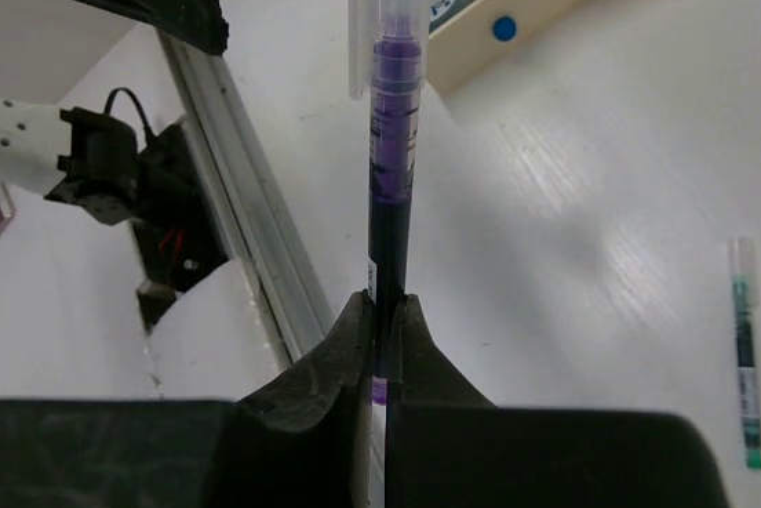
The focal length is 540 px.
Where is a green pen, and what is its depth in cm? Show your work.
Pixel: (743, 267)
Edge pixels: (740, 237), (757, 468)
Span in pixels = sqrt((757 - 740)^2 + (468 - 237)^2) = 232 px
Real span ≈ 14.1 cm
Depth = focal length * real span / span in pixels = 540 * 14.1 / 232 = 32.8 cm
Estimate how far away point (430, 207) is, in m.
0.462
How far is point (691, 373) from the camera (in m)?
0.346
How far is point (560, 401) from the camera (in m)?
0.378
